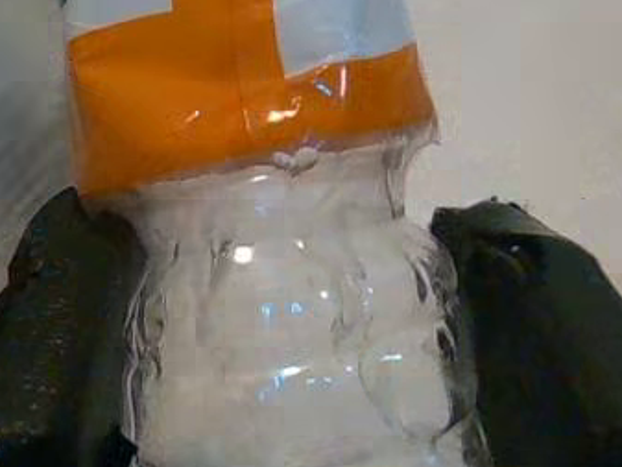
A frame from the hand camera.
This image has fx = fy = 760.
In this image, the depth of the spot at (39, 331) is roughly 0.066m.
In this image, the depth of the spot at (176, 318) is roughly 0.077m.
The direct distance between the spot at (425, 379) and the spot at (176, 318) works out to 0.026m.
The z-distance from the camera to the spot at (425, 379) is 0.077m.
Judging by eye, the spot at (408, 427) is 0.074m from the camera.
The distance from the spot at (240, 83) to the spot at (39, 331) is 0.031m.
Along the camera's viewing axis, the spot at (240, 83) is 0.076m out.
